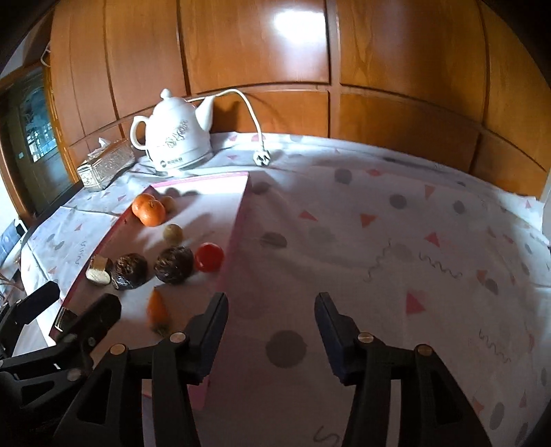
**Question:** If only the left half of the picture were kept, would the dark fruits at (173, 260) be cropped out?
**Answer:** no

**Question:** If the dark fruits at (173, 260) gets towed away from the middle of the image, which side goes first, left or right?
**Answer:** left

